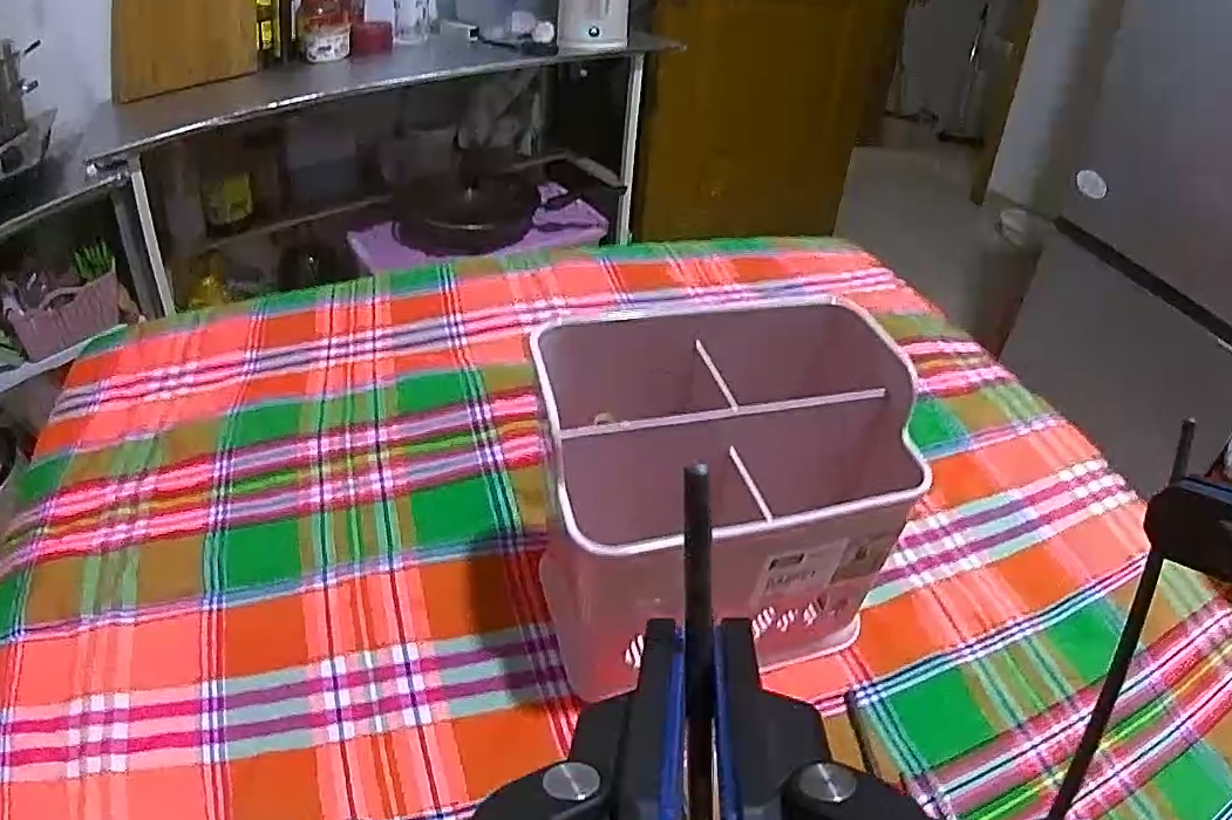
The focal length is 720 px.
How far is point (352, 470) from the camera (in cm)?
37.6
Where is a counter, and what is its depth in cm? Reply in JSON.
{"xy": [244, 572], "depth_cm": 31.7}
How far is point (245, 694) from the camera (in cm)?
27.1
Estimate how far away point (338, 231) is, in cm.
142.2
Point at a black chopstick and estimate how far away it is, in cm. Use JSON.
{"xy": [698, 572], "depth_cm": 11.3}
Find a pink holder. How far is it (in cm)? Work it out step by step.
Position in the image: (730, 478)
Endpoints: (699, 303), (753, 618)
Apparent span = √((753 − 699)² + (618 − 303)²) = 320 px
Real span ≈ 13.4 cm
Depth = focal length × real span ÷ apparent span = 720 × 13.4 ÷ 320 = 30.1 cm
